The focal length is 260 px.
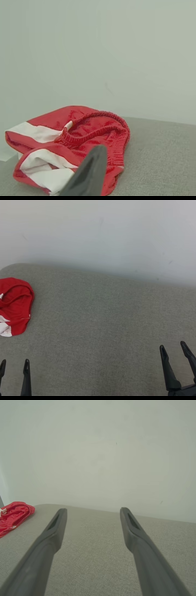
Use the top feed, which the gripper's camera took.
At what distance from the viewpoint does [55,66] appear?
800 mm

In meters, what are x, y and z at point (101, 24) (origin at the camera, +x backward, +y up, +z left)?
(-0.714, 0.182, -0.014)

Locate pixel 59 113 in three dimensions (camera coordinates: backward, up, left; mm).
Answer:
(-467, -28, 62)

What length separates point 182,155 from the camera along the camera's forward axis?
38.2 centimetres

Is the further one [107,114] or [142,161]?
[107,114]

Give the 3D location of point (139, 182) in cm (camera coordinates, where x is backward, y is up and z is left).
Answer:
(-32.7, -11.0, -5.3)

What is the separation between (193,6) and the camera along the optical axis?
611 mm

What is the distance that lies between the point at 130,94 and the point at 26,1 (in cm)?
36.3

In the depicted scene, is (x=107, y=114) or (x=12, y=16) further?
(x=12, y=16)

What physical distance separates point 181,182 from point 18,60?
65.8 cm

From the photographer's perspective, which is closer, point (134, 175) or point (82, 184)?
point (82, 184)

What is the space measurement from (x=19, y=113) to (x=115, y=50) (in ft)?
1.268

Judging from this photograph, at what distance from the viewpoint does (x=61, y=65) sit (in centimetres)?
79.2

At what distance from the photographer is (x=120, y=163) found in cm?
34.7

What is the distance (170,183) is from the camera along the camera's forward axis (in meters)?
0.318

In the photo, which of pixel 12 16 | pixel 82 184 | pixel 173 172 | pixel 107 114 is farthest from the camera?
pixel 12 16

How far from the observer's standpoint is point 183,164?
14.06 inches

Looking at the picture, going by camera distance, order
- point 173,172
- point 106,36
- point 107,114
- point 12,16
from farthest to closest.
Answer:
point 12,16, point 106,36, point 107,114, point 173,172

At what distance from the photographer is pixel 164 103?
69.0 cm

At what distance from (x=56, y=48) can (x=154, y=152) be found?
0.481 m

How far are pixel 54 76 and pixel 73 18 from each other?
0.554 ft

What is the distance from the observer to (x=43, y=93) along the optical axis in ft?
2.758

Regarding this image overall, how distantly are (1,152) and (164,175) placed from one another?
0.775m
